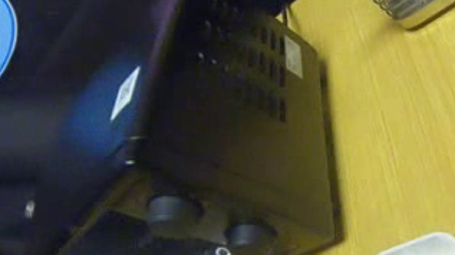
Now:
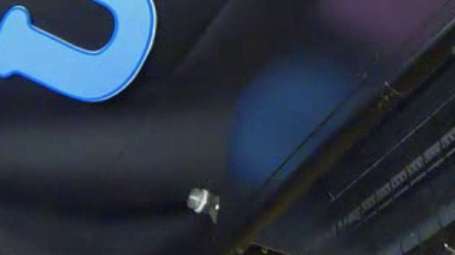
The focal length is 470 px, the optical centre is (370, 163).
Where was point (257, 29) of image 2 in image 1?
[103, 35]
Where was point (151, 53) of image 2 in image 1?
[15, 52]
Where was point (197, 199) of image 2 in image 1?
[29, 208]
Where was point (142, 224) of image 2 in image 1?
[19, 190]
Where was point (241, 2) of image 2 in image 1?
[88, 10]
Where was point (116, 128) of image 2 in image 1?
out of view
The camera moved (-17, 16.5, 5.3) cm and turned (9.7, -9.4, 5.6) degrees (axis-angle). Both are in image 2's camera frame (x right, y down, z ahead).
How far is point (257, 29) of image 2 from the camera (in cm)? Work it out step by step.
In image 1: (103, 35)
Lens distortion: too large to triangulate
Estimated depth ~ 73.4 cm
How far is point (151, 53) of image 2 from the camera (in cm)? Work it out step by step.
In image 1: (15, 52)
Lens distortion: too large to triangulate
Estimated depth ~ 72.5 cm
